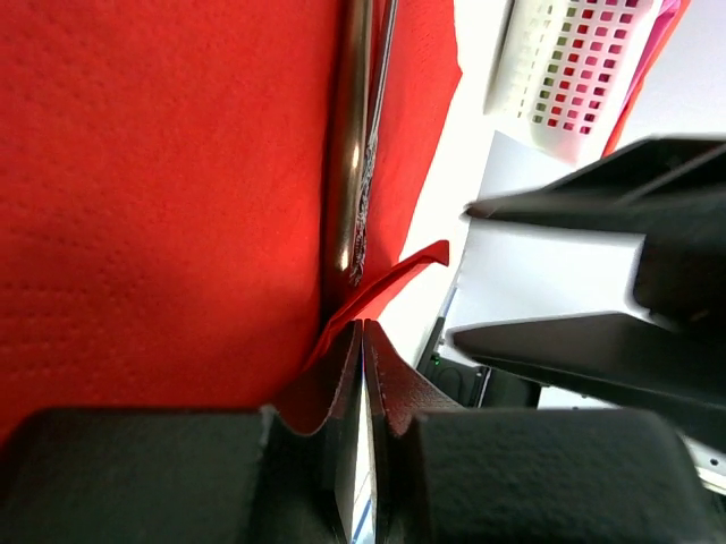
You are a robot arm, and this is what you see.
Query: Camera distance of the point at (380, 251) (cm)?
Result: 17 cm
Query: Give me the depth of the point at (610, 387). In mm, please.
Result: 132 mm
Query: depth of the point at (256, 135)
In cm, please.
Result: 8 cm
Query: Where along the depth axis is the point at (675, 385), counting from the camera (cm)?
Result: 14 cm
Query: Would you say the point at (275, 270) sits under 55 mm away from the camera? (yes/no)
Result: no
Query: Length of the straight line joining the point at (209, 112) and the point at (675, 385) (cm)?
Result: 15 cm
